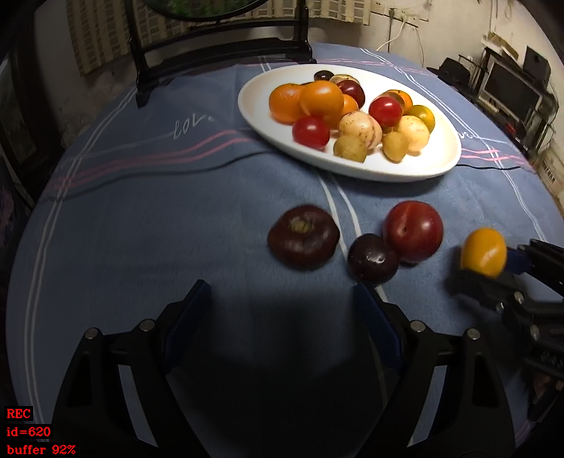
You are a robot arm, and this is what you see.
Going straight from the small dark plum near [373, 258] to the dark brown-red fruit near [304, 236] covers 1.6in.
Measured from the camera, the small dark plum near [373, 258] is 4.4in away.
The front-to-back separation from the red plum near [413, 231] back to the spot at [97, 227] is 1.3in.
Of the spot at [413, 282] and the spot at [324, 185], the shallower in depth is the spot at [413, 282].
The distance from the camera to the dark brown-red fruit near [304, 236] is 4.8in.
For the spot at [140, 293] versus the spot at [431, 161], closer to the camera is the spot at [140, 293].
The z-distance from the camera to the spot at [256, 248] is 5.4in.
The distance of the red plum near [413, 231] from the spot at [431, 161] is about 4.9in.
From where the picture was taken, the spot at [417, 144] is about 6.7in away.
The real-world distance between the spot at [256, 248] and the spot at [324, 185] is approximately 2.7in.
